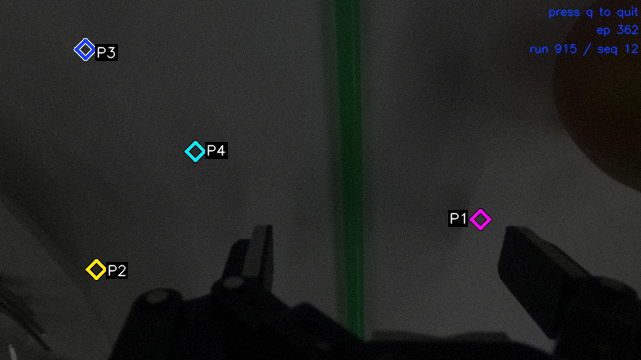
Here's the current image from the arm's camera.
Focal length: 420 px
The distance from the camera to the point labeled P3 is 14 centimetres.
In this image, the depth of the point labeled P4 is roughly 15 centimetres.
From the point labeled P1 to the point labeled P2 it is 16 centimetres.
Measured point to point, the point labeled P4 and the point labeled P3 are 5 centimetres apart.
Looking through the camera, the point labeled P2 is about 17 centimetres away.
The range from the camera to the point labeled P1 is 17 centimetres.
